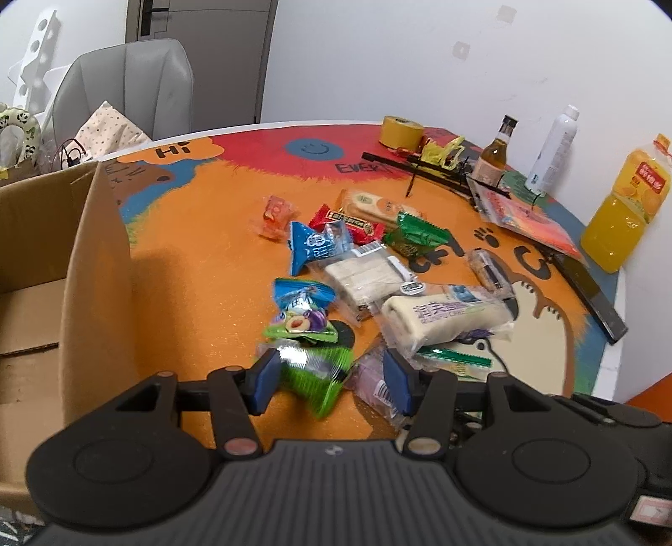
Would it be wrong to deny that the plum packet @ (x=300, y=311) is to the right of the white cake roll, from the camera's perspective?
no
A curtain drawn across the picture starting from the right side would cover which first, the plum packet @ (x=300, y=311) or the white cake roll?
the white cake roll
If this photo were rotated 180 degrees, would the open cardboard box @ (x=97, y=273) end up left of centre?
no
